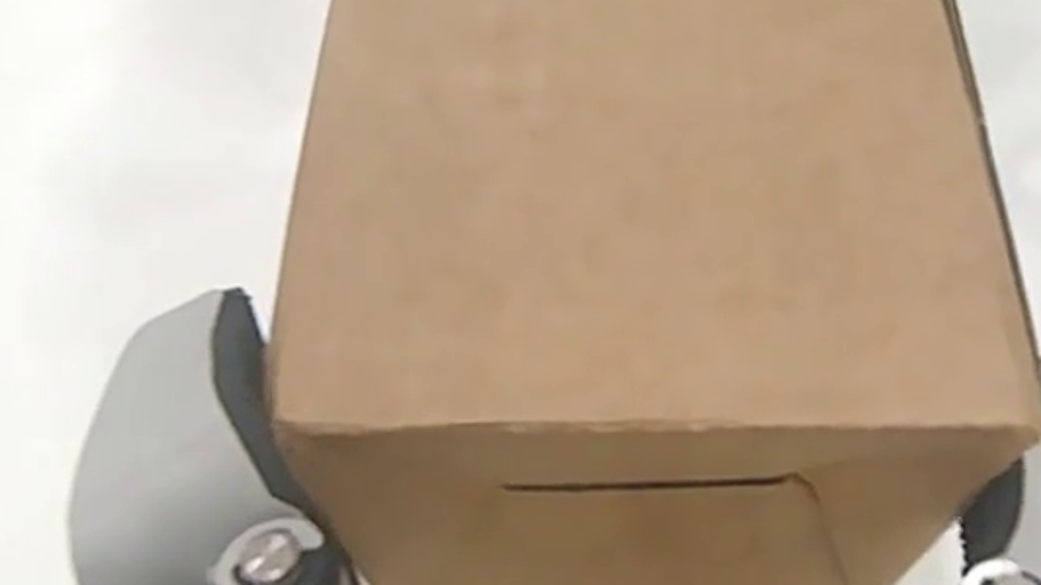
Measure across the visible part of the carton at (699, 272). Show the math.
Physical span ≈ 7.6 cm
Edge pixels: (280, 272), (1018, 272)
Span in the image = 1018 - 280 = 738 px
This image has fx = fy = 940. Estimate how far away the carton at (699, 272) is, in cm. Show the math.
Depth = focal length × physical span / span in the image = 940 × 7.6 / 738 = 9.7 cm
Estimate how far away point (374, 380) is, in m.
0.088
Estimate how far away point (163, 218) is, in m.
0.198
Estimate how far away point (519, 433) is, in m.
0.088
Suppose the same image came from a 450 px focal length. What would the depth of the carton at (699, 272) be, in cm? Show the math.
Depth = focal length × physical span / span in the image = 450 × 7.6 / 738 = 4.6 cm
